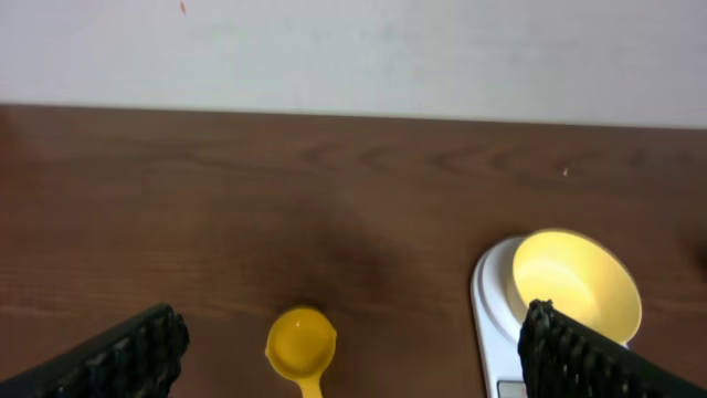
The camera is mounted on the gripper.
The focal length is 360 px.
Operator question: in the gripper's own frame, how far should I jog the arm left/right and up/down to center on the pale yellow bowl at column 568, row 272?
The gripper should go 23.2 cm to the right and 17.1 cm down.
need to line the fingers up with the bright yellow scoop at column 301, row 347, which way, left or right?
Left, as far as I can tell.
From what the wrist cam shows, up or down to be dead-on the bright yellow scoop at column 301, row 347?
Move down in the image.
